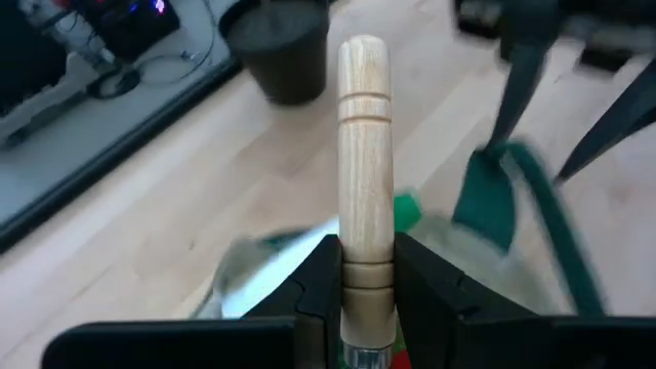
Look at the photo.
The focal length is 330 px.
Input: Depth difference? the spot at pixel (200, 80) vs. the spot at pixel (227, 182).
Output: Approximately 3.5 in.
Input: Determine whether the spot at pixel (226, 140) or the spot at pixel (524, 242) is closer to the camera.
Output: The spot at pixel (524, 242).
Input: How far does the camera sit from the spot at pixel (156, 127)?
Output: Approximately 16.2 in.
